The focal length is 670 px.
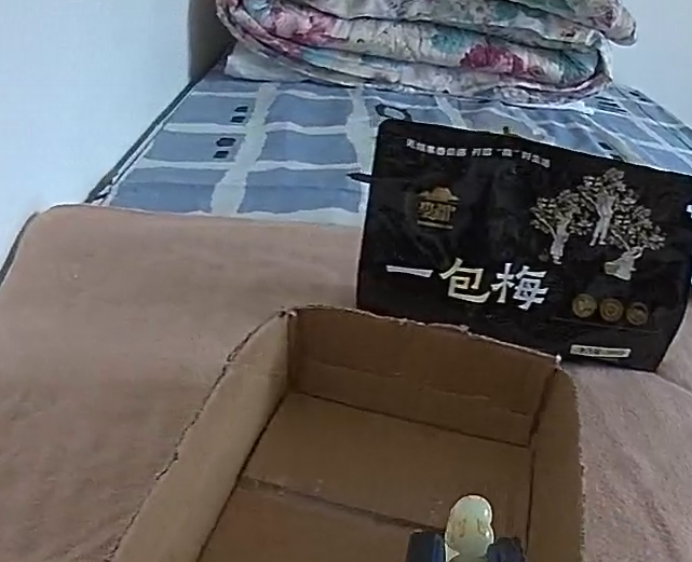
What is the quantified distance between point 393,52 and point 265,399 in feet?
2.931

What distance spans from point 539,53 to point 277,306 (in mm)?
882

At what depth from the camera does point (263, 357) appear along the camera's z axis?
36.2 cm

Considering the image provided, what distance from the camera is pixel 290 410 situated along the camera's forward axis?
386mm

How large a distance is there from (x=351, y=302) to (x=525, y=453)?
185mm

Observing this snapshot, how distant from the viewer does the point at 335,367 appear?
1.281 ft

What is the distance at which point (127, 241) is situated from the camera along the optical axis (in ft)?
1.789

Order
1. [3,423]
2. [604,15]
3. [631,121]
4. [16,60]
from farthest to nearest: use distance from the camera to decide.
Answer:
[631,121], [604,15], [16,60], [3,423]

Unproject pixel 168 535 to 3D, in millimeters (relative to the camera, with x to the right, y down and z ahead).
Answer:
(-79, 106, 266)

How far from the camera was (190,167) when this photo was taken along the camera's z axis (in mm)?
777

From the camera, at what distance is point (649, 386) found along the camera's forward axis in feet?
1.457

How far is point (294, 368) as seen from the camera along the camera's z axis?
39.6 cm

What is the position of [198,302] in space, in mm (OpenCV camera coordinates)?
(-111, 14, 490)

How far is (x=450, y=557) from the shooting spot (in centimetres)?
11.3

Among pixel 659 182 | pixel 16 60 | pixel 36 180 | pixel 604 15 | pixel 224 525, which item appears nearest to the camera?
pixel 224 525

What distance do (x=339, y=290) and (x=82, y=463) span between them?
0.793ft

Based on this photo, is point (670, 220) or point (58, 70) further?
point (58, 70)

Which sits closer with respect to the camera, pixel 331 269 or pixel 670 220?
pixel 670 220

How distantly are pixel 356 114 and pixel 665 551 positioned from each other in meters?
0.803

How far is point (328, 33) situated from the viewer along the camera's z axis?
109.2 centimetres

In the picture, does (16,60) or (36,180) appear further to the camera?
(36,180)

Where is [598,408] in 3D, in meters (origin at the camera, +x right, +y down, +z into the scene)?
(0.169, 0.084, 0.420)

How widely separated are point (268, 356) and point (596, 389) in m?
0.230
